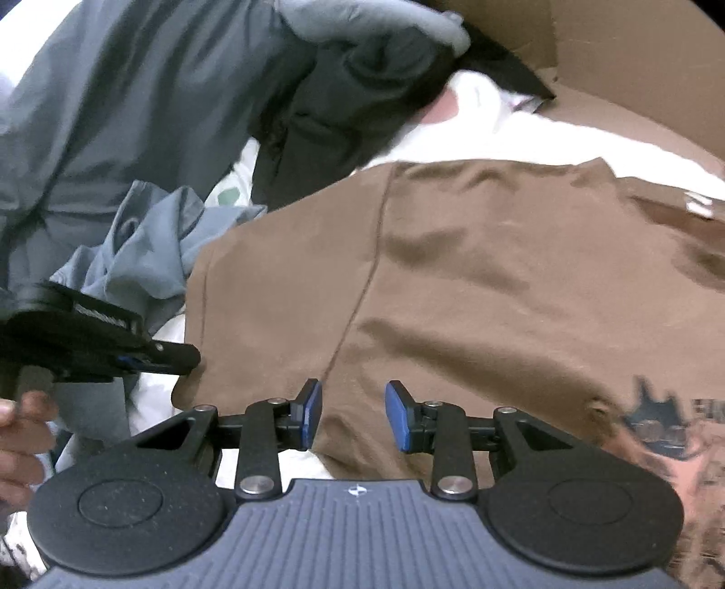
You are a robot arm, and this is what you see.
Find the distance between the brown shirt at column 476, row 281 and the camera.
21.3 centimetres
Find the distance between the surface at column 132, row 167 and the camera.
34.9 centimetres
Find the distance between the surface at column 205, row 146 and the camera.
40.0 centimetres
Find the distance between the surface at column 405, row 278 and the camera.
22.7 centimetres
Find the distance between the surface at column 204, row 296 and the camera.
26.7 centimetres
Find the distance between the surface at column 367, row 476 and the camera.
17.5 centimetres
